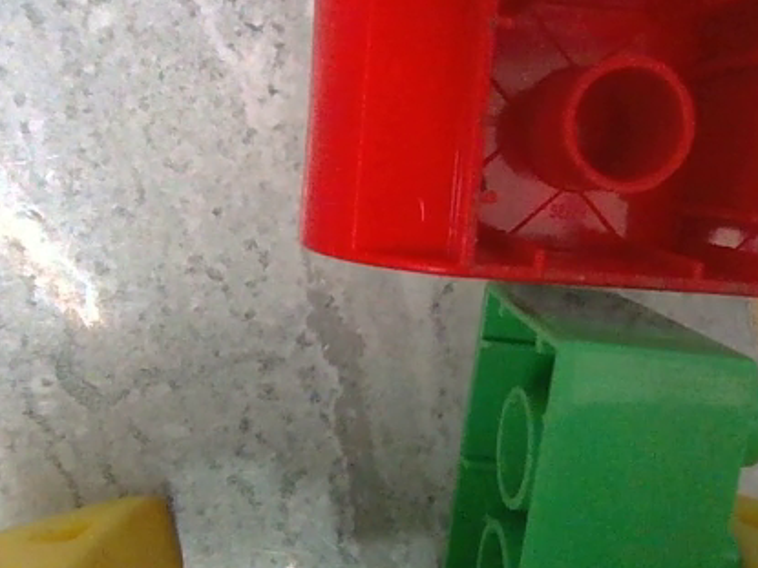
How big is the sideways gap from the hand to the green brick near (603, 532), and which way?
right 0.7 inches
